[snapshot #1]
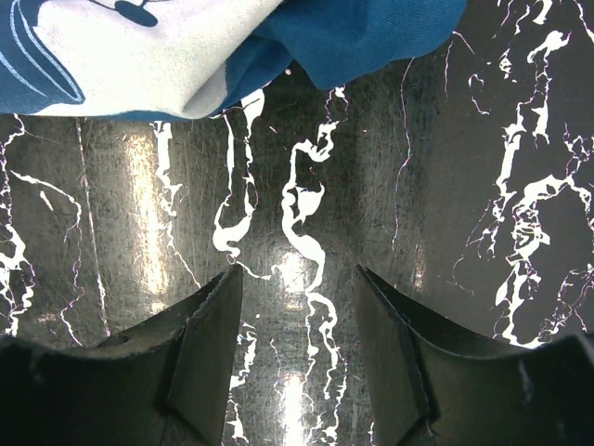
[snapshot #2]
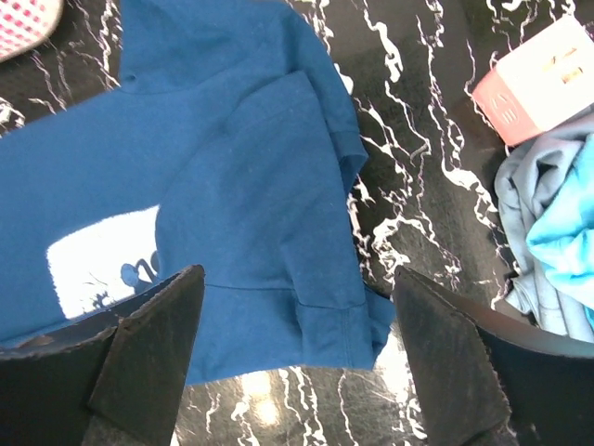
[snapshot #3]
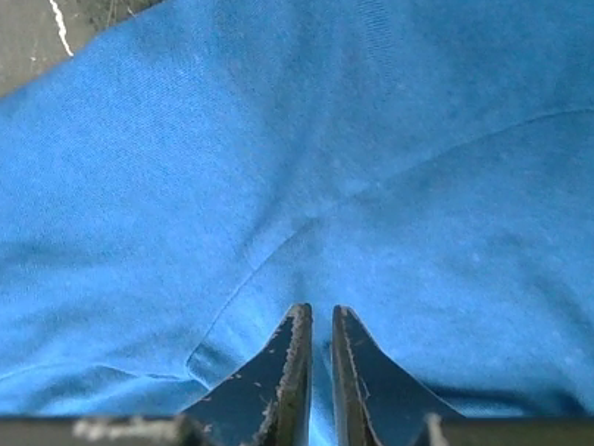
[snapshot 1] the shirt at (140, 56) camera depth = 12 centimeters.
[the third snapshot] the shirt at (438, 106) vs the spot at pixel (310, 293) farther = The spot at pixel (310, 293).
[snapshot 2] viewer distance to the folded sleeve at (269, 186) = 32 centimeters.
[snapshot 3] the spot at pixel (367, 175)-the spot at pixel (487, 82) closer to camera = The spot at pixel (487, 82).
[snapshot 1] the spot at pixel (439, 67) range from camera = 19 centimeters.
